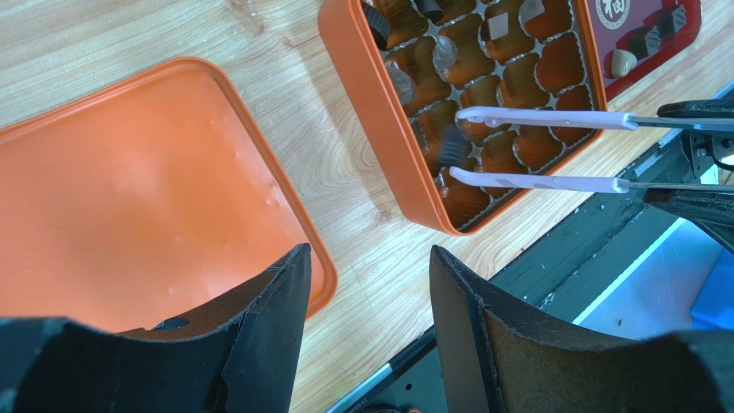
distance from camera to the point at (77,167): 204 mm
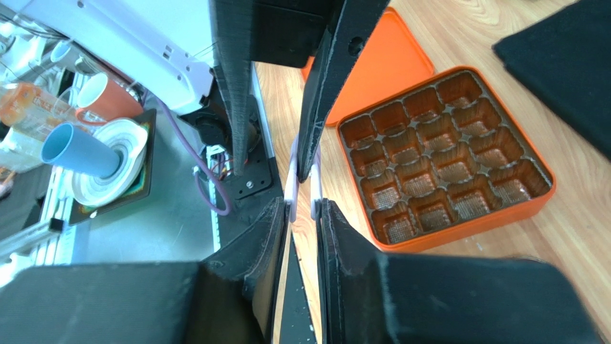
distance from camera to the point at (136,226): 564 mm
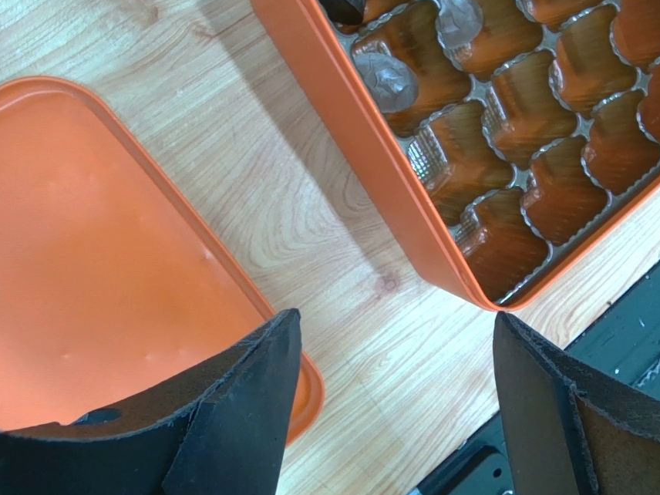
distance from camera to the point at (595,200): 236 mm
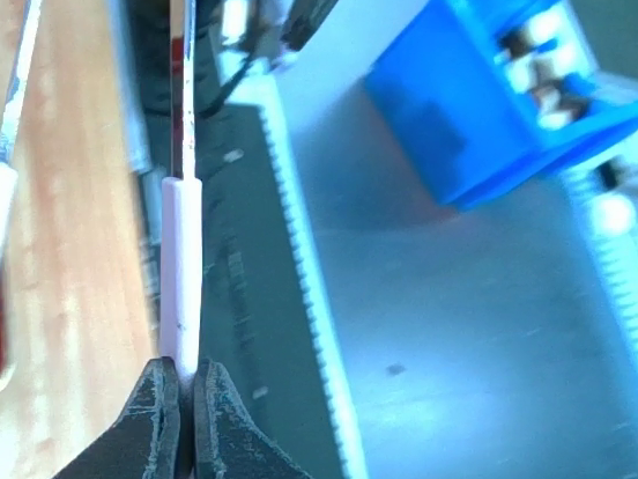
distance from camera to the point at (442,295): 600 mm
